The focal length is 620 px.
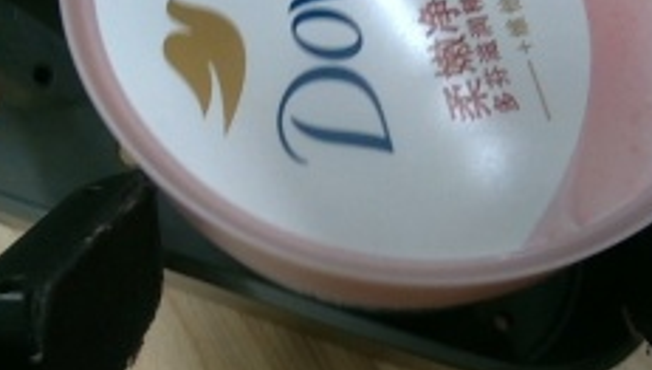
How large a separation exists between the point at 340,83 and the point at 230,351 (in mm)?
88

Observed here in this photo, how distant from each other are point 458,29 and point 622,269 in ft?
0.153

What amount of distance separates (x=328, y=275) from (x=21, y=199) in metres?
0.110

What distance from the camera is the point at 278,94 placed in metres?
0.066

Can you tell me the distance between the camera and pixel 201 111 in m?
0.066

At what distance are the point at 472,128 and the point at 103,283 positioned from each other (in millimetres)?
47

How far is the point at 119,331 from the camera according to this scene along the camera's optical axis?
79 mm

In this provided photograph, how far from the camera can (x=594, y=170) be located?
0.064 metres

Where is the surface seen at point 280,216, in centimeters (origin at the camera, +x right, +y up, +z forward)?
(-0.5, -0.3, 6.2)

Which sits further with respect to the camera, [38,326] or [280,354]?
[280,354]

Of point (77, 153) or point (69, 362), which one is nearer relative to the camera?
point (69, 362)

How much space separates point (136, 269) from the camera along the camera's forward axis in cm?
8.3

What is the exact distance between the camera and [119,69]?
0.219ft

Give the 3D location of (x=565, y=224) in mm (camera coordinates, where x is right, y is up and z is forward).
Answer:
(24, -4, 62)

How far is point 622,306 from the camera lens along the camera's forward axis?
0.091m

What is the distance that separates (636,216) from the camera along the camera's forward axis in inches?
2.48

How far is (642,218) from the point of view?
0.207ft

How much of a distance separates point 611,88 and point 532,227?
0.019 meters

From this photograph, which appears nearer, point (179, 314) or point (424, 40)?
point (424, 40)

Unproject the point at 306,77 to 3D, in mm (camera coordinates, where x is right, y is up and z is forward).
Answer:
(-2, 12, 67)
